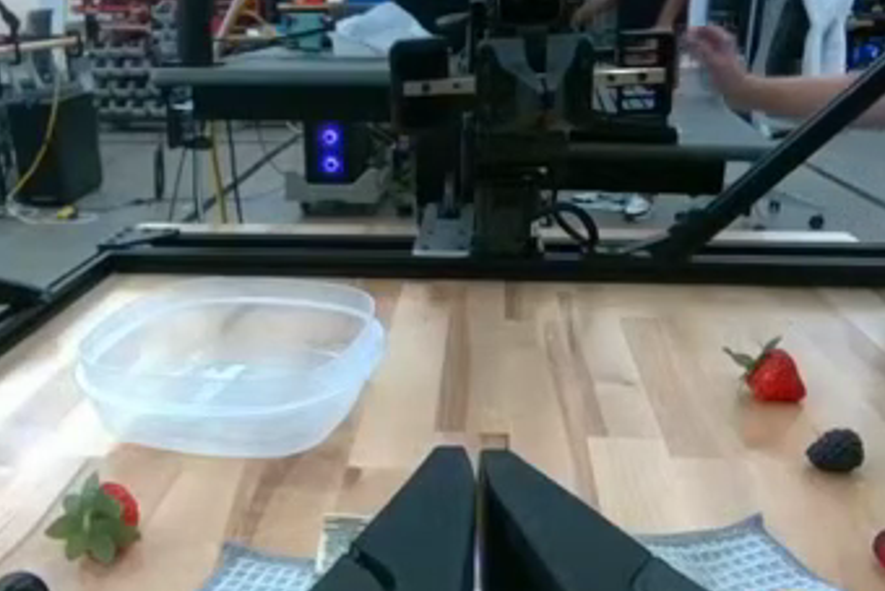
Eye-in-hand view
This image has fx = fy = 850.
Input: Identify whether the dark berry at pixel column 839, row 449 is left or right of the gripper in the image.
A: left B: right
Output: B: right
Input: what is distance of the dark berry at pixel column 839, row 449 to the camera
A: 45.1 cm B: 73.0 cm
Output: A: 45.1 cm
